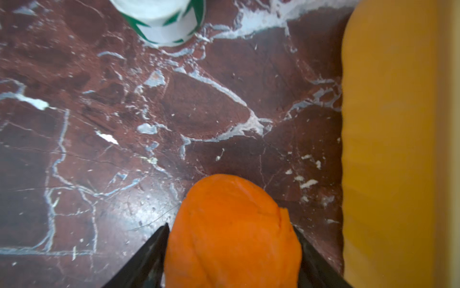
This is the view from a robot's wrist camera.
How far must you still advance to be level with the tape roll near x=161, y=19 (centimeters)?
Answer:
3.9
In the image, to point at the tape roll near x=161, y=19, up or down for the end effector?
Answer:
up
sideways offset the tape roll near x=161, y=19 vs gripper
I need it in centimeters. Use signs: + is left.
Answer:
3.5
